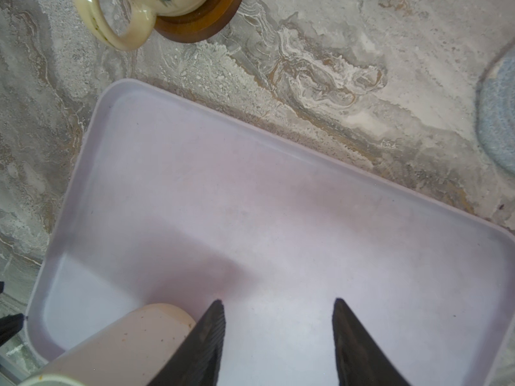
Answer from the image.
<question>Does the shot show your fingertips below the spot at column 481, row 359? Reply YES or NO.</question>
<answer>NO</answer>
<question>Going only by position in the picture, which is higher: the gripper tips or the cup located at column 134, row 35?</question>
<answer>the cup located at column 134, row 35</answer>
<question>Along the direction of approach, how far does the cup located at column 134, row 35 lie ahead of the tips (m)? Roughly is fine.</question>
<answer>0.14 m</answer>
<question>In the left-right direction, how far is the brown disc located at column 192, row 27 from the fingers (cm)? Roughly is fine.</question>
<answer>8 cm to the left</answer>
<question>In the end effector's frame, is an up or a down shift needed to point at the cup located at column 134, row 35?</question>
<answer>up</answer>
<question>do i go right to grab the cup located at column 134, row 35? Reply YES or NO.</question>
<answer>NO</answer>
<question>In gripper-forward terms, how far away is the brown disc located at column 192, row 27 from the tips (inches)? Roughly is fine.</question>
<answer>7 in</answer>
